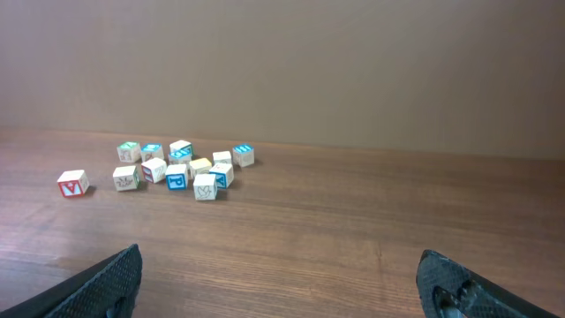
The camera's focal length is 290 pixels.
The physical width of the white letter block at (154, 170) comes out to 4 centimetres.
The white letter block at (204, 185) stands 3 centimetres high.
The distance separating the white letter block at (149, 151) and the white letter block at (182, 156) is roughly 7 centimetres.
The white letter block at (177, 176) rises 3 centimetres from the table.
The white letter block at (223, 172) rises 3 centimetres from the table.
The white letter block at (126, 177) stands 3 centimetres high.
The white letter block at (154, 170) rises 3 centimetres from the table.
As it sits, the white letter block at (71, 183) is 3 centimetres tall.
